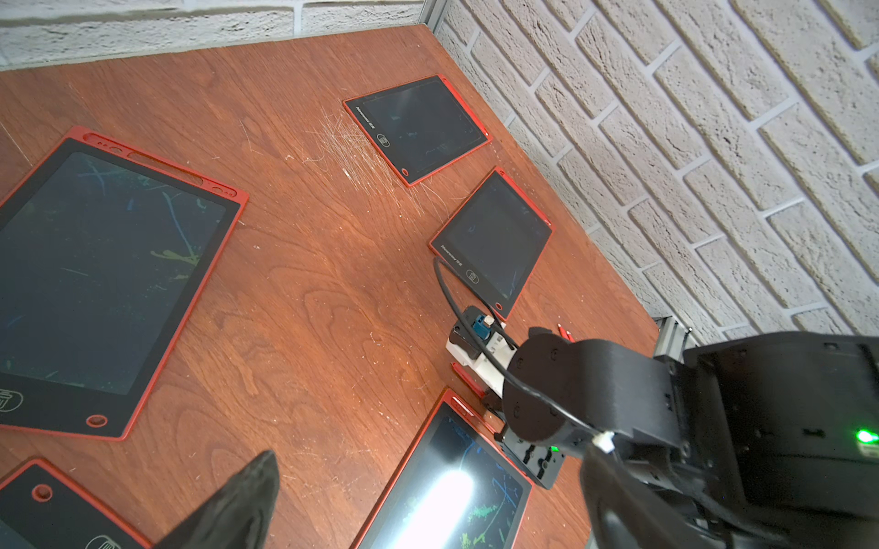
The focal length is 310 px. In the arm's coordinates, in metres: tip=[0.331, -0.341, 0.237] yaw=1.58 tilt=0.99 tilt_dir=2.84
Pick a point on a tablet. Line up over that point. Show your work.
Tablet: pixel (117, 225)
Spot straight below the gripper: (330, 447)
Error right in the picture ≈ -0.200 m
Error up in the picture ≈ 0.161 m
Picture right, in the arm's axes = (cos(yaw), sin(yaw)) = (cos(1.58), sin(1.58)) = (-0.009, 1.000)
Picture up, in the arm's axes = (-sin(yaw), cos(yaw)) = (-1.000, -0.009)
Move = error right × picture right + error up × picture up = -0.200 × (-0.009, 1.000) + 0.161 × (-1.000, -0.009) = (-0.159, -0.201) m
Target = tip + move = (0.331, -0.341) + (-0.159, -0.201) = (0.172, -0.542) m
Length of the move = √((-0.159)² + (-0.201)²) = 0.256 m
Lined up already (within 0.02 m)? 0.256 ≥ 0.02, so no
